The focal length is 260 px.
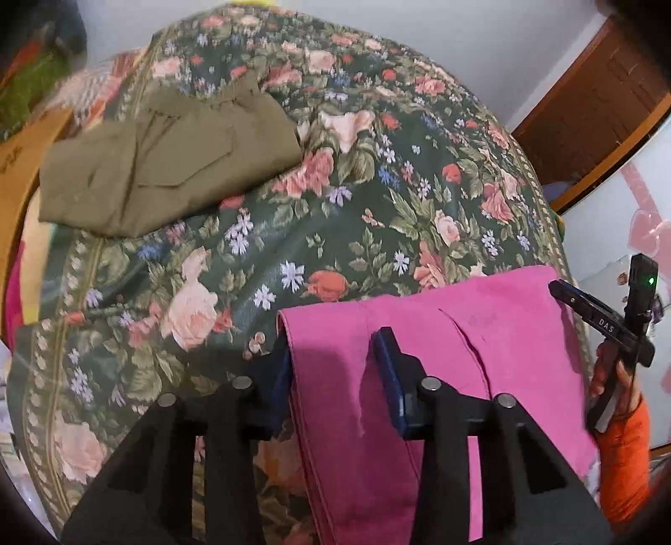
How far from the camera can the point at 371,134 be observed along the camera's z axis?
0.20 m

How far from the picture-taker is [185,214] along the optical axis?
0.665 ft

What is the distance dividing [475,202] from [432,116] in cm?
12.5

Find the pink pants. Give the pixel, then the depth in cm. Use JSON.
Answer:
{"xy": [440, 356], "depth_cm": 11.8}

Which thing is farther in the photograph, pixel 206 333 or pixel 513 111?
pixel 513 111

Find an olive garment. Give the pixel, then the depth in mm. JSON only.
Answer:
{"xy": [168, 158], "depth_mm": 212}

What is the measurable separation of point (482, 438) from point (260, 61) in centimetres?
46.9

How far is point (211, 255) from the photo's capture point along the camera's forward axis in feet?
0.49

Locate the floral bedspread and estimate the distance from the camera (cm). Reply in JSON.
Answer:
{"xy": [378, 189], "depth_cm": 18.3}

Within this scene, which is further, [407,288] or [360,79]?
[360,79]

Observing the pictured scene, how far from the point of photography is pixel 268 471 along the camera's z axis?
87mm

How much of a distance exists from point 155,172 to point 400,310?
0.870 feet

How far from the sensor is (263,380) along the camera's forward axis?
0.08 metres

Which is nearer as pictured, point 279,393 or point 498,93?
point 279,393

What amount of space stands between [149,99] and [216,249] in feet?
0.90

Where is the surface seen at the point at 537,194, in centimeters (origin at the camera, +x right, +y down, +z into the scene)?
(35.2, -13.3, 33.2)

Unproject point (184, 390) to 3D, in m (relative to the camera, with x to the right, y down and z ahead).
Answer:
(-0.073, 0.058, 0.099)

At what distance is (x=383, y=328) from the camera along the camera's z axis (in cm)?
11.0

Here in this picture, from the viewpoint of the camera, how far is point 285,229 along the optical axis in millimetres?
148

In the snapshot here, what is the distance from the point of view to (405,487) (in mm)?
75
